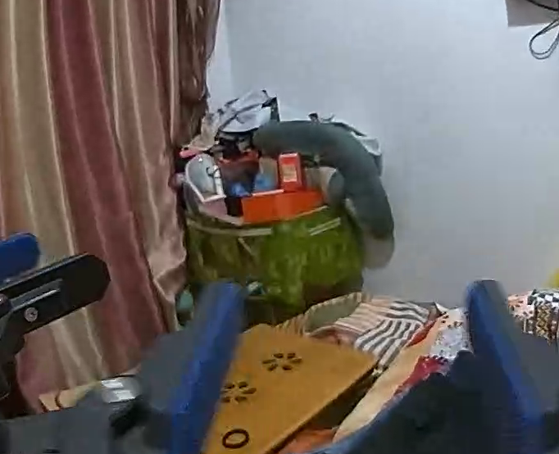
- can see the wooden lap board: yep
